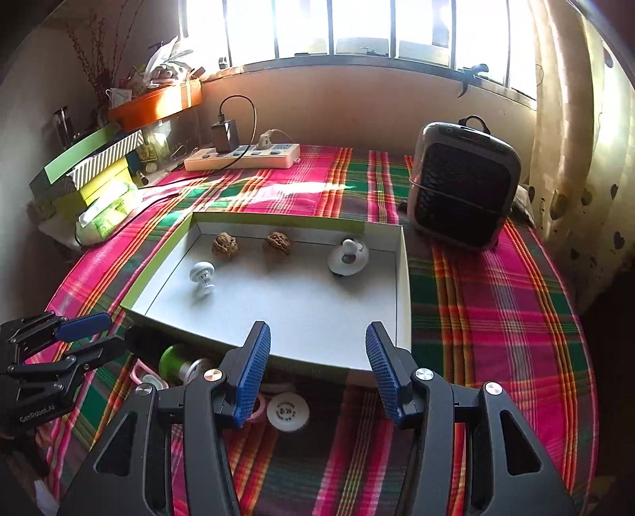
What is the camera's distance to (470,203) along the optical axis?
0.204 metres

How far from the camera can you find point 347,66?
40.6cm

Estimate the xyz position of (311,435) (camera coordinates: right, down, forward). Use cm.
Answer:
(-0.3, 11.3, 13.4)

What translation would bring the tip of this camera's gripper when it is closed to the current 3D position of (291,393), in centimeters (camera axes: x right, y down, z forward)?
(-1.6, 4.5, 1.1)

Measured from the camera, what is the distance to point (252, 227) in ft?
0.861

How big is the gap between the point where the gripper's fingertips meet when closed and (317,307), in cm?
7.7

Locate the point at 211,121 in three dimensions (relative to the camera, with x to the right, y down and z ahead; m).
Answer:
(-0.297, -0.412, 0.563)

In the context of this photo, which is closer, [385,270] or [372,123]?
[385,270]

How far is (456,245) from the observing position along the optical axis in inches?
9.68

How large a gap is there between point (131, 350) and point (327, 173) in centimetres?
37.5

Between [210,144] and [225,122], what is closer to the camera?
[225,122]

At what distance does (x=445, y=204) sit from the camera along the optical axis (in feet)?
0.732

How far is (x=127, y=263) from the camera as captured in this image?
0.260 meters

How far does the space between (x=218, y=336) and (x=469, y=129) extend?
30.3 centimetres

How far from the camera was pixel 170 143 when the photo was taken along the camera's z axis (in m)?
0.496

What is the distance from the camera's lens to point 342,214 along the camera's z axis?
0.302m

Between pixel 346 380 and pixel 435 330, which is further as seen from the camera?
pixel 435 330

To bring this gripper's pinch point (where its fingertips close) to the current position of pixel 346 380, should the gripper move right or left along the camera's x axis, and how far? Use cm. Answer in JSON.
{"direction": "right", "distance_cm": 2.0}

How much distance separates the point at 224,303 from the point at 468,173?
26.4cm

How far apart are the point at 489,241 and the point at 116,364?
1.323 ft

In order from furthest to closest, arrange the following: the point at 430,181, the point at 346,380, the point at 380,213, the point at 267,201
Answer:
the point at 267,201
the point at 380,213
the point at 430,181
the point at 346,380

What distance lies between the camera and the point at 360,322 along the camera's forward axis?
194mm

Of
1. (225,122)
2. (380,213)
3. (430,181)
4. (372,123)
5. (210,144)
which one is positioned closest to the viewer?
(430,181)

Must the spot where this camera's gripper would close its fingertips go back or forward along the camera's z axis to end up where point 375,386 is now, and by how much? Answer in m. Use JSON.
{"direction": "forward", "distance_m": 0.024}

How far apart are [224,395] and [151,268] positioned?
197mm

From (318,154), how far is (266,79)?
268mm

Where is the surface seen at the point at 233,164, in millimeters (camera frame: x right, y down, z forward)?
(-161, -199, 432)
